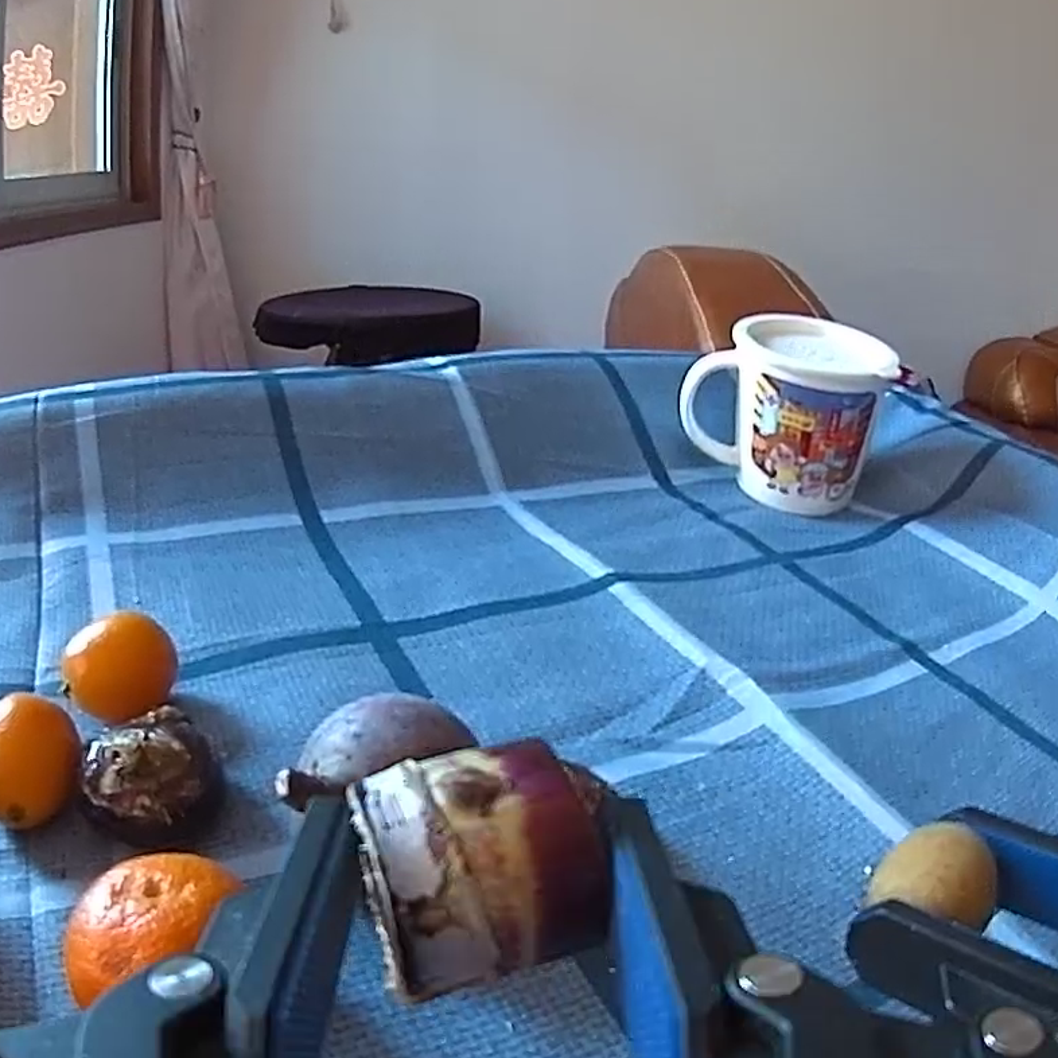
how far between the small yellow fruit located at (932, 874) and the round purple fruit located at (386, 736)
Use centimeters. 12.1
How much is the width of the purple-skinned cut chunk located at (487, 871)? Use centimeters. 3.2
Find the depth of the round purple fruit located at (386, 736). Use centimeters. 18.7
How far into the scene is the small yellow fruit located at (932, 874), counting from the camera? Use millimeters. 125
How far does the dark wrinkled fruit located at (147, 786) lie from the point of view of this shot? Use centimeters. 20.4
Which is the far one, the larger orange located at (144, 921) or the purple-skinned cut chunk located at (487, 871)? larger orange
